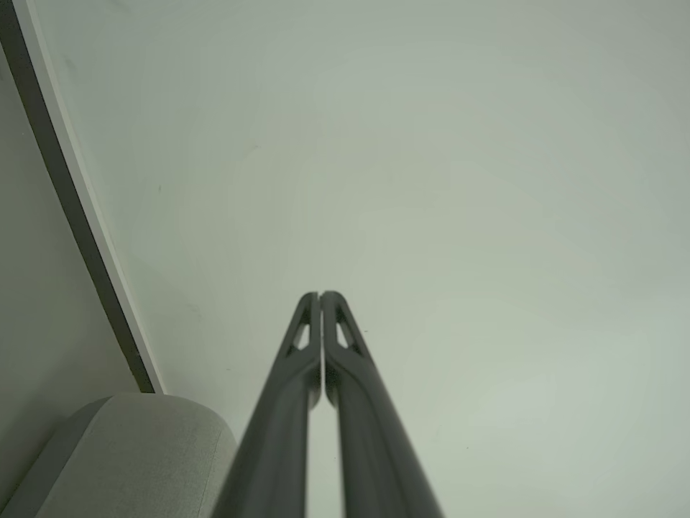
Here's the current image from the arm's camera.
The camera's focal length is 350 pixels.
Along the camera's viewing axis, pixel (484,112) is 0.59 m out.
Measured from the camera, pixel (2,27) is 0.48 m away.
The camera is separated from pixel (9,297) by 0.51 m.
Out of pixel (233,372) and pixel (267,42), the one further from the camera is pixel (233,372).
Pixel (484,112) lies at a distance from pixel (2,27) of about 0.76 m.
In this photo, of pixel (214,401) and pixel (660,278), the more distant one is pixel (214,401).
